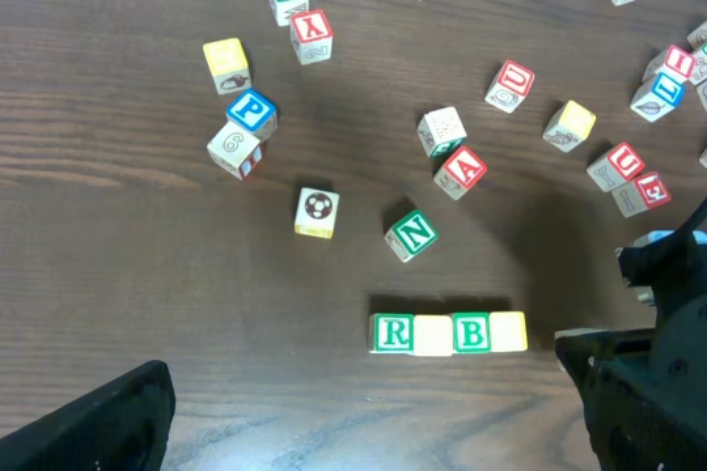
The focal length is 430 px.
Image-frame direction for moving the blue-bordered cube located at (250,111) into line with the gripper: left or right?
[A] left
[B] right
B
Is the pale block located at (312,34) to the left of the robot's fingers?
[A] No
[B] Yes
B
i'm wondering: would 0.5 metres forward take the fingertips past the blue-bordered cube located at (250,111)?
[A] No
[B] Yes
B
